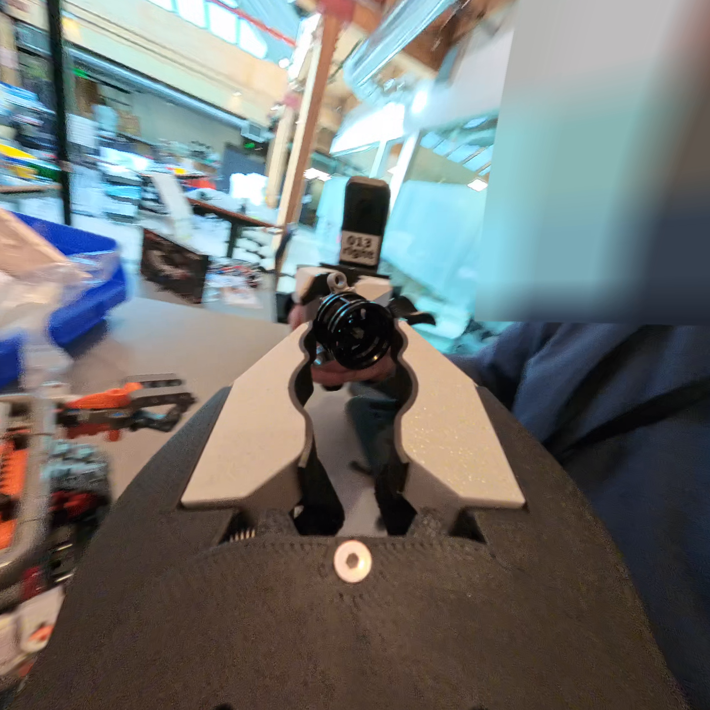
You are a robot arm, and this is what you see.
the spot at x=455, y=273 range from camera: 3.27 m
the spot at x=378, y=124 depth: 4.51 m
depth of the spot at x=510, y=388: 0.39 m
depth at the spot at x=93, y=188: 4.29 m
